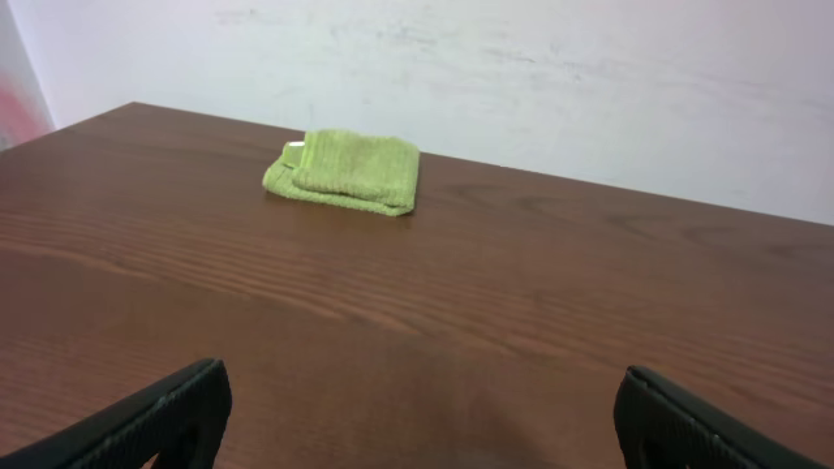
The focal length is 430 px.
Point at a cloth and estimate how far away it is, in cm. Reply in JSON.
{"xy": [352, 170], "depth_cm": 48.2}
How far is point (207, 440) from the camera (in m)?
0.087
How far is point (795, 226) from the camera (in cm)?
56.7
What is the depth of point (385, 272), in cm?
38.3
